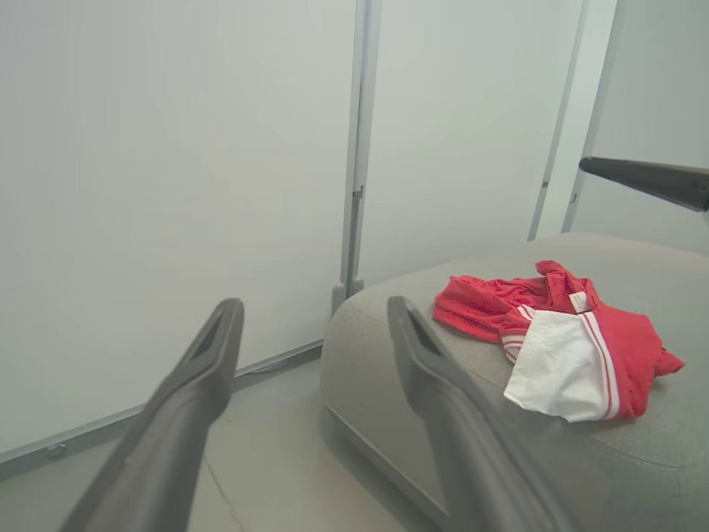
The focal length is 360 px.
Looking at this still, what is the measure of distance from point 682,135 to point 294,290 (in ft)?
4.081

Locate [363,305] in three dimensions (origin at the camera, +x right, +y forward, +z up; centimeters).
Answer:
(1.5, 63.9, -6.9)

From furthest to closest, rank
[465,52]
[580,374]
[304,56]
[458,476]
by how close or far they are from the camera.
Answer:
[465,52], [304,56], [580,374], [458,476]

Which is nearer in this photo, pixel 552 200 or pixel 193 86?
pixel 193 86

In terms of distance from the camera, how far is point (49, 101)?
0.446m

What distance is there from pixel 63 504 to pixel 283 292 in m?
0.559

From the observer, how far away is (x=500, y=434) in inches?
2.53

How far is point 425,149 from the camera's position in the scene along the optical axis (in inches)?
41.21

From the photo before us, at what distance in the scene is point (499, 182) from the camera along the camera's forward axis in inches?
55.55

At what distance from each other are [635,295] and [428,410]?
77.3 centimetres

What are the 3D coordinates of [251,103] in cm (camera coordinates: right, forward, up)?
(-19.4, 65.4, 30.7)

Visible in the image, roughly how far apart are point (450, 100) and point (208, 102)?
0.722 metres

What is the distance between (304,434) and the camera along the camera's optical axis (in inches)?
29.81

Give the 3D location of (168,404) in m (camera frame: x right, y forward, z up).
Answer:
(-0.035, 0.064, -0.026)

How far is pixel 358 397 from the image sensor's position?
619mm

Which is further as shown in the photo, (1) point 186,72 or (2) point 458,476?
(1) point 186,72

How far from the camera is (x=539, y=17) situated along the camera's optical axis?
1.216 metres

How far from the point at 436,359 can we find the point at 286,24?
2.452ft

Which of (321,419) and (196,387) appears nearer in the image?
(196,387)

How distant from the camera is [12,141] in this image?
432 millimetres

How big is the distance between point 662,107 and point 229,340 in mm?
1545

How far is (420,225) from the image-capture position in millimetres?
1154

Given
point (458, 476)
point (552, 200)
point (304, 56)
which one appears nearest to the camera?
point (458, 476)
